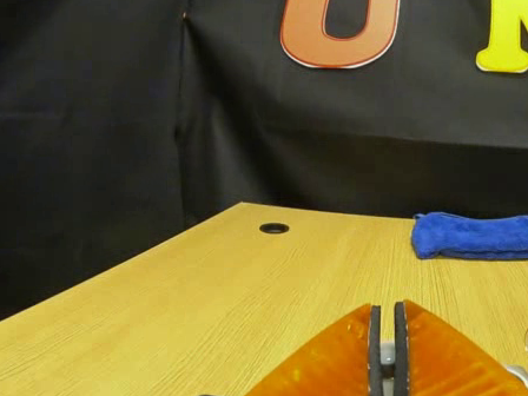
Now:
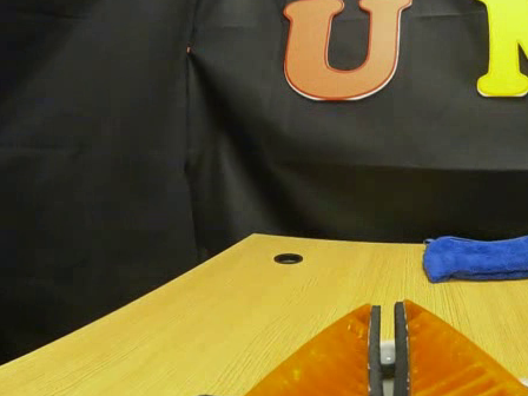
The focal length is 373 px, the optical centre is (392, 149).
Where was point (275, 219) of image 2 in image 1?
[263, 186]
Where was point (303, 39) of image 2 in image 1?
[301, 6]
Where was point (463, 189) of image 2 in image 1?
[457, 164]
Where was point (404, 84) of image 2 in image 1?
[402, 54]
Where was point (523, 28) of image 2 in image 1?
[527, 5]
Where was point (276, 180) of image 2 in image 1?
[266, 147]
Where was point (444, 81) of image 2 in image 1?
[443, 53]
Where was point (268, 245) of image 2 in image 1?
[254, 214]
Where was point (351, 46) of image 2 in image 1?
[350, 15]
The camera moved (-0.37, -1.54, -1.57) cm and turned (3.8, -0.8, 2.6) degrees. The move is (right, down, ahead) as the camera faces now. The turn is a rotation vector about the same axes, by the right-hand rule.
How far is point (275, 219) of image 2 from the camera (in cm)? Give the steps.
Match in image 1: (263, 186)
Lens distortion: too large to triangulate
Depth ~ 83.5 cm
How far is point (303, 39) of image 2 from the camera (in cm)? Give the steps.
Match in image 1: (301, 6)
Lens distortion: too large to triangulate
Depth ~ 83.1 cm
